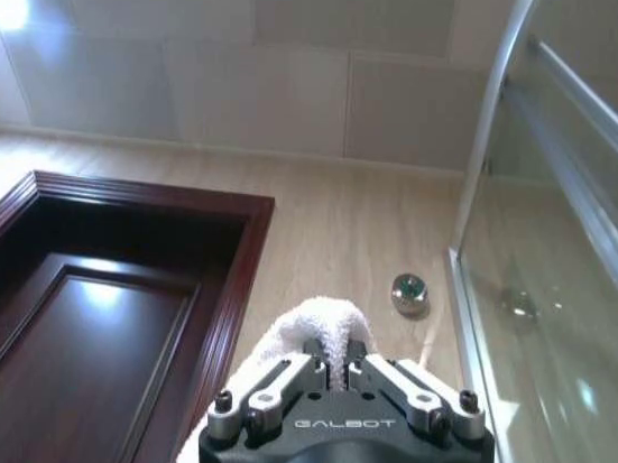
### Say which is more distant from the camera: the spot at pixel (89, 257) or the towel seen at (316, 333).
the spot at pixel (89, 257)

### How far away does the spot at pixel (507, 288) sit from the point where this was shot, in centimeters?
72.0 centimeters

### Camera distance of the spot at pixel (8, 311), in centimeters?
102.6 centimeters

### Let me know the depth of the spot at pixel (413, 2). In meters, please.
1.047 meters

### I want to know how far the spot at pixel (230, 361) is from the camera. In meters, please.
0.791 meters

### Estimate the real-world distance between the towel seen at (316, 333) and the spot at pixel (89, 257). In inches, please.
47.2 inches

